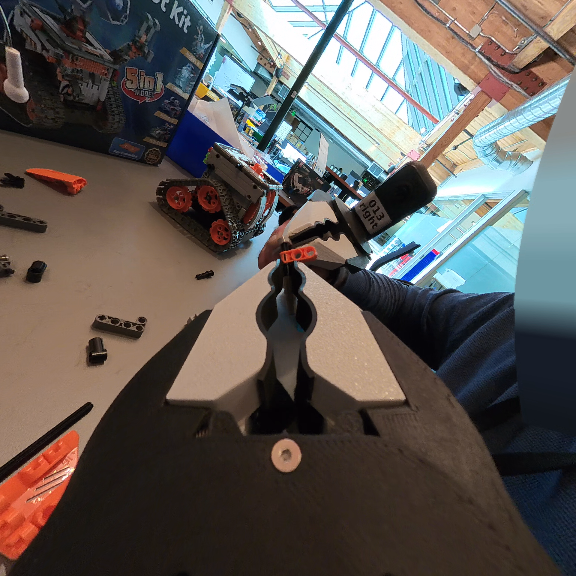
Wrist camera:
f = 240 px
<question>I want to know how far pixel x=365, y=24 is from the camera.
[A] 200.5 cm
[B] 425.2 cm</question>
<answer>B</answer>
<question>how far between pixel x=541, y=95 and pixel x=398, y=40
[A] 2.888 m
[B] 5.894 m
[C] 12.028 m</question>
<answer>A</answer>
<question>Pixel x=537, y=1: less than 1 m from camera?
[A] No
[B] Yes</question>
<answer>A</answer>
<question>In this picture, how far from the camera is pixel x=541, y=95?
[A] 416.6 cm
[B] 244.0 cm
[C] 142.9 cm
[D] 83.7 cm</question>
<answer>B</answer>
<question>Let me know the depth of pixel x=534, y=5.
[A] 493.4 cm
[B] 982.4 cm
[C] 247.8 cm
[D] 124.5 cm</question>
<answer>C</answer>
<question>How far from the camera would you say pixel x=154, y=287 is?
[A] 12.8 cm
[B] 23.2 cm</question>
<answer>B</answer>
